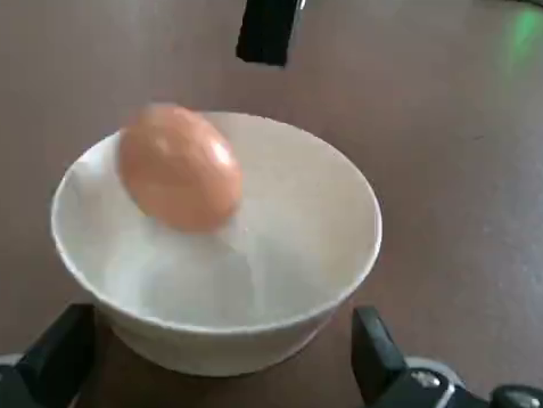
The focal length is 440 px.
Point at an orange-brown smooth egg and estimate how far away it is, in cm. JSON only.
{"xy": [178, 168], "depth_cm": 16.9}
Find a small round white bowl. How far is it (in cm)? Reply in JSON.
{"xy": [248, 317], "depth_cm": 16.9}
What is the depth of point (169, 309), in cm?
16.9
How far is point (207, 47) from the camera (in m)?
0.405
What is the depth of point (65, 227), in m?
0.146
